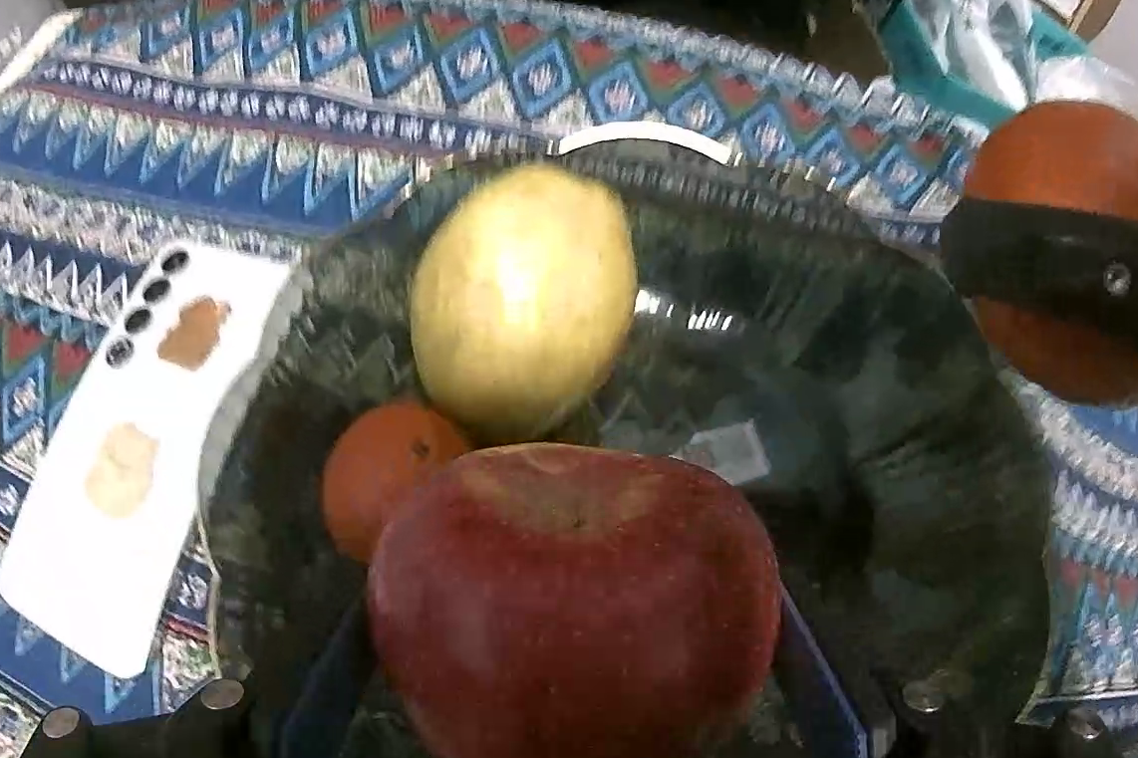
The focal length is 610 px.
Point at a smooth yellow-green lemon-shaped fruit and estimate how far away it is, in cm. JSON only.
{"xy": [524, 299], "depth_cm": 15.1}
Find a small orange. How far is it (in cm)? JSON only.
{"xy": [389, 469], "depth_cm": 14.7}
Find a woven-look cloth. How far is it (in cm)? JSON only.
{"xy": [472, 67], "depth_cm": 24.9}
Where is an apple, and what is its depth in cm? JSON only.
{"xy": [573, 623], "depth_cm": 7.9}
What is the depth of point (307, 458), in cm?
18.3
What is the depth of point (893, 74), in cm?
39.4
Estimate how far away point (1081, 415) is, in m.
0.22
